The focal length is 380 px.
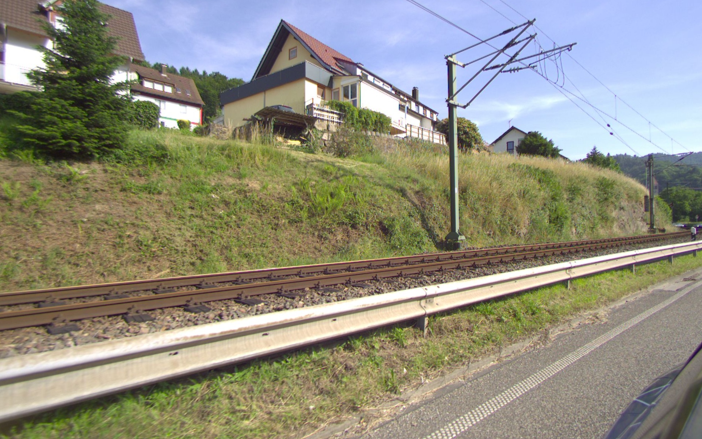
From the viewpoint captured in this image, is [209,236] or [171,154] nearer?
[209,236]

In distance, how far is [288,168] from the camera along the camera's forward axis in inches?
607

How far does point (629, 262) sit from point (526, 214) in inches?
427

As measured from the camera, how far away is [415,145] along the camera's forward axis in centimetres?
2793

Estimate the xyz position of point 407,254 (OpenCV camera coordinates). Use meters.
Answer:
(1.63, 0.97, 11.00)

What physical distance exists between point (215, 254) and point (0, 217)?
4840 millimetres

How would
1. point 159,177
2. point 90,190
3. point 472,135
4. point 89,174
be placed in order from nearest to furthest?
point 90,190 < point 89,174 < point 159,177 < point 472,135

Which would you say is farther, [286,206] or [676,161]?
[676,161]

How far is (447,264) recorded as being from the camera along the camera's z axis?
8.16 meters

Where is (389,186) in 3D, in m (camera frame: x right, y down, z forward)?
(1.62, -1.33, 15.72)

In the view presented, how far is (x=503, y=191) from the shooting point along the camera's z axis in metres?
18.8

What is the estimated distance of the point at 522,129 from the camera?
6178cm

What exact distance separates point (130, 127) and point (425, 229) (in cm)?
1150

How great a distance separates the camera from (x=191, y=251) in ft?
32.5

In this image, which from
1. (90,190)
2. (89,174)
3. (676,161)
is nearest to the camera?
(90,190)

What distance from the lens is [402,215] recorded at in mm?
14343

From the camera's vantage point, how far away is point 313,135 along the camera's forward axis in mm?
20948

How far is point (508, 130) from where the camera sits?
2486 inches

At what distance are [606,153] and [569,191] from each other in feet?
202

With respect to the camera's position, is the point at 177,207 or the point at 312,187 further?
the point at 312,187

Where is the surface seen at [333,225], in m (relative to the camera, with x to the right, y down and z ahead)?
(-0.61, 0.19, 12.82)

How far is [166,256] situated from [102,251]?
1.37 metres

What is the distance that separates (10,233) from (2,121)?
5688 millimetres
